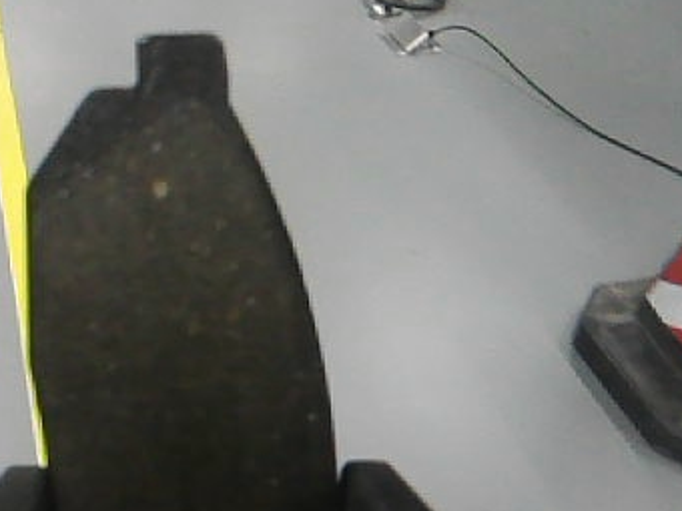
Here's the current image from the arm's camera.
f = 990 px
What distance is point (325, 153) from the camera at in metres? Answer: 2.00
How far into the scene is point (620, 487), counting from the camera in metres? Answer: 1.46
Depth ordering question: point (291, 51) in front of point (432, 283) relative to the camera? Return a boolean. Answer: False
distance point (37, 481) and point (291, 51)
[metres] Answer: 2.26
